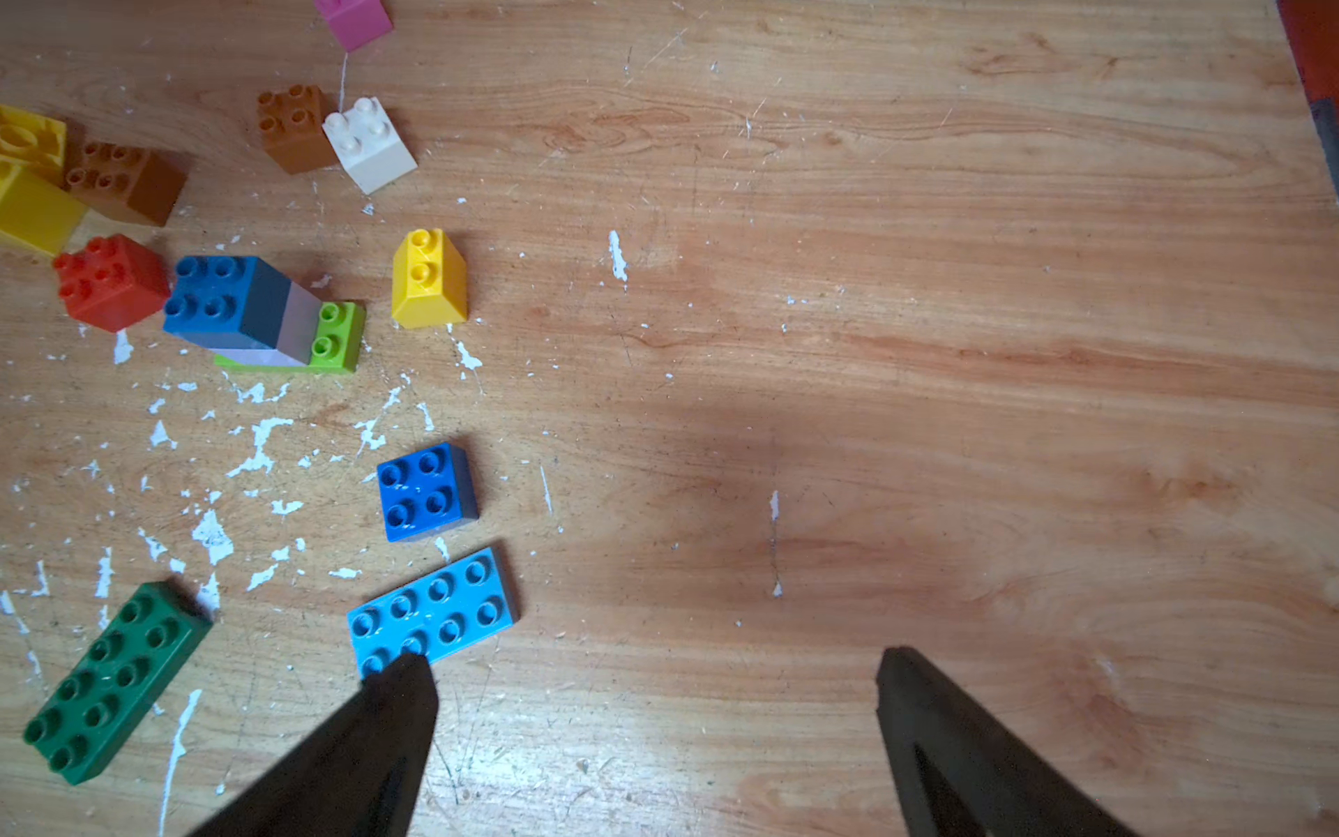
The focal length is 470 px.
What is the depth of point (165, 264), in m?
0.250
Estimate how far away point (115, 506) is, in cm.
21.8
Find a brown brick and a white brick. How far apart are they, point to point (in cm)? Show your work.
Brown brick: at (127, 181), depth: about 24.1 cm
White brick: at (370, 146), depth: about 24.2 cm
Difference across the image: about 12.5 cm
Depth difference = 24.2 - 24.1 = 0.1 cm
Straight-line distance = sqrt(difference across the image^2 + depth difference^2) = sqrt(12.5^2 + 0.1^2) = 12.5 cm
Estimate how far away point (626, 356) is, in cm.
23.3
